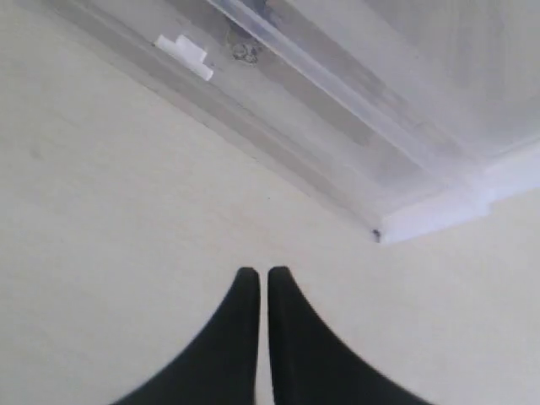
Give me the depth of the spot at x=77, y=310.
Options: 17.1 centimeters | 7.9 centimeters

17.1 centimeters

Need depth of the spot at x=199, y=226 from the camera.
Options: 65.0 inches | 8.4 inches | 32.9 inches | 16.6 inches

8.4 inches

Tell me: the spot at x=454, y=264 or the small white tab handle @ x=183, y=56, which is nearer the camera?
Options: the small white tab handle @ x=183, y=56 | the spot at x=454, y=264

the small white tab handle @ x=183, y=56

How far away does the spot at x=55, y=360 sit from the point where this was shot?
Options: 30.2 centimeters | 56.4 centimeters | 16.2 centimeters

16.2 centimeters

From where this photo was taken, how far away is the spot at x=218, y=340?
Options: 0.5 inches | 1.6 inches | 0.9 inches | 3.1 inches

3.1 inches

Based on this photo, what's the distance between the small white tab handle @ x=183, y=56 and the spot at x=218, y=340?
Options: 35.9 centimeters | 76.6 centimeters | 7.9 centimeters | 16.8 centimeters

16.8 centimeters

